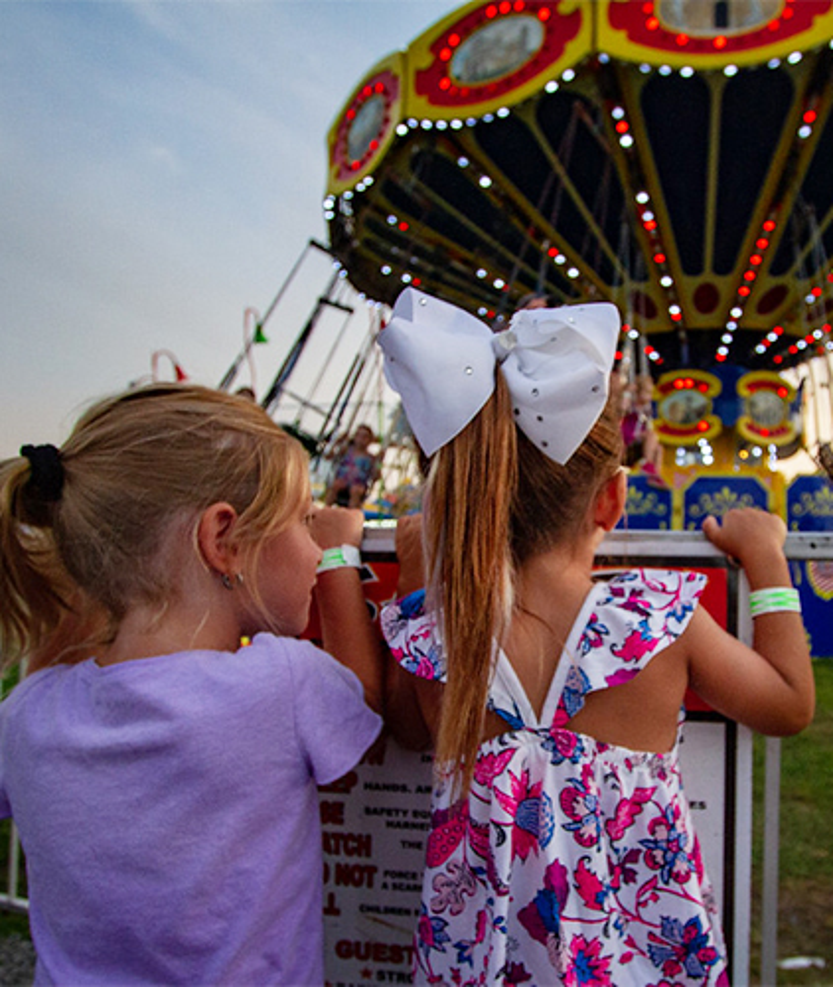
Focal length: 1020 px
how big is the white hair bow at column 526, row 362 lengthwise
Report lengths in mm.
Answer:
165 millimeters.
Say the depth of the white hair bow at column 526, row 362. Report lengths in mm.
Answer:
760 millimeters.
